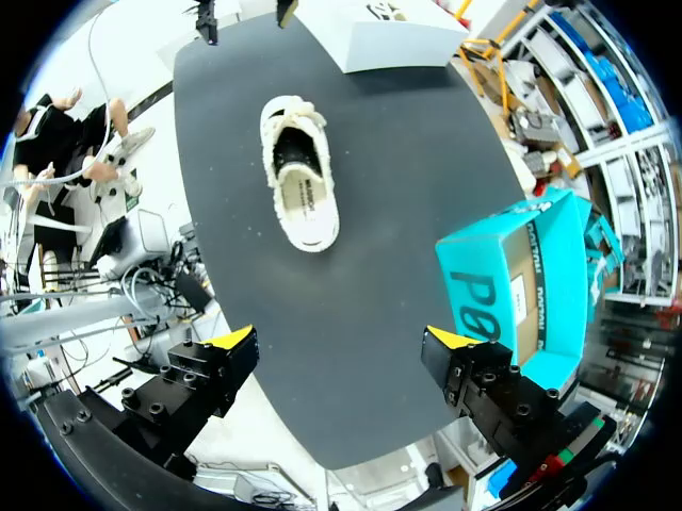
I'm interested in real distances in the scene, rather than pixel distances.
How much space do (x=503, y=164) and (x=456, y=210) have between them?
8.14 inches

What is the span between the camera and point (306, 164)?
0.267 metres

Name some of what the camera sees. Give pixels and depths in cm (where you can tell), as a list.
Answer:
- shoebox (512, 289)
- shoe (302, 181): 31.6 cm

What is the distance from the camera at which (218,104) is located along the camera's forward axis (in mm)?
321

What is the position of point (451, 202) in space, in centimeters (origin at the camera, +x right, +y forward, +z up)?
(19.7, 37.1, 9.2)

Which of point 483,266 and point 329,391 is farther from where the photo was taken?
point 329,391

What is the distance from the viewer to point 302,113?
259 mm

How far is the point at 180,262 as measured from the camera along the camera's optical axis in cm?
89.1

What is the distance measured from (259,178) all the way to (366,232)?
192mm

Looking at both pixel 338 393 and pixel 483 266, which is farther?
pixel 338 393

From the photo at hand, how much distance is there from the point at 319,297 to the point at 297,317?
47 mm

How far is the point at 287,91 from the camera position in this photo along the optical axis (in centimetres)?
33.8

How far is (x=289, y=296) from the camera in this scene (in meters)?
0.334

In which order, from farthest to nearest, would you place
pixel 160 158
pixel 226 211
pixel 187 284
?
pixel 160 158, pixel 187 284, pixel 226 211

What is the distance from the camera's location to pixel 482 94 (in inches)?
48.83

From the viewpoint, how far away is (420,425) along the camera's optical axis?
358 millimetres

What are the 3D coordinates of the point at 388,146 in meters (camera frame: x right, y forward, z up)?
(0.079, 0.359, 0.187)

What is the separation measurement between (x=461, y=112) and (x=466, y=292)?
1.298ft
